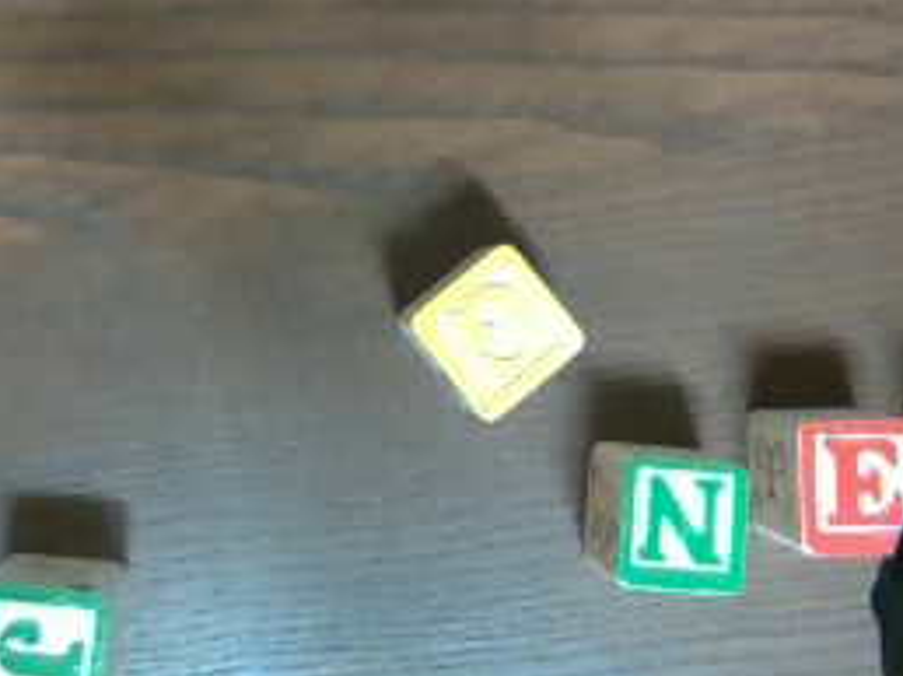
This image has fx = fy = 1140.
Q: A crop window starts centred on the image; to move it farther from the green-lettered cube at (663, 509), should it slide right or left?
(A) right (B) left
A: (B) left
Q: Someone named the side of the yellow-faced cube at (491, 330) that the green-lettered cube at (663, 509) is on and got it wrong. Which side did they name, left or right?
(A) right (B) left
A: (B) left
